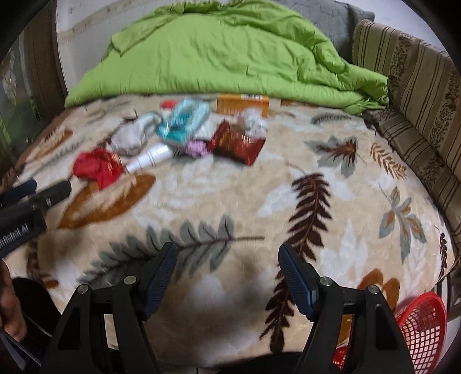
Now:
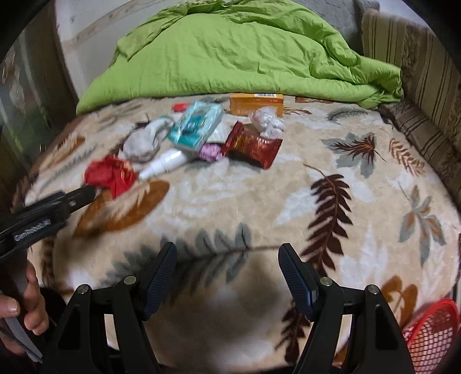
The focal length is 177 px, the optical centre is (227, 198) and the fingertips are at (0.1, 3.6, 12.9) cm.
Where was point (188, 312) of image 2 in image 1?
[173, 300]
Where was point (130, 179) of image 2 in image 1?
[117, 171]
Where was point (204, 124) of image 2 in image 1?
[192, 121]
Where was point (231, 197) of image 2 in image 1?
[215, 191]
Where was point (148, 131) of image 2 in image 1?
[137, 126]
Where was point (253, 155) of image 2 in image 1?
[237, 152]
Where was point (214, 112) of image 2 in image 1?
[202, 110]
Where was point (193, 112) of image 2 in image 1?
[181, 110]
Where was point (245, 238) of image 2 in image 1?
[228, 229]
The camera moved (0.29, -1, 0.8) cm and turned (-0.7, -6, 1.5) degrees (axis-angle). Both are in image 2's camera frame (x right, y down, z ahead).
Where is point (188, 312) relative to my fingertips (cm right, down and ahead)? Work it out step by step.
Match in image 1: (173, 300)
Lens distortion: too large to triangulate
Depth by eye ≈ 12.9 cm
Right of the camera ≈ -3.4 cm
Down from the camera ≈ 9.9 cm
From the fingertips = (right, down, depth) − fingertips = (-3.4, 9.9, 12.9) − (0.1, 3.6, 12.9) = (-3.5, 6.3, 0.0) cm
Between the fingers? no
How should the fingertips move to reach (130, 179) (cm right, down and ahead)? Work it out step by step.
Match in image 1: (117, 171)
Lens distortion: too large to triangulate
Depth by eye ≈ 22.4 cm
Right of the camera ≈ -13.8 cm
Down from the camera ≈ -2.8 cm
From the fingertips = (right, down, depth) − fingertips = (-13.8, -2.8, 22.4) − (0.1, 3.6, 12.9) = (-13.9, -6.4, 9.5) cm
Between the fingers? no
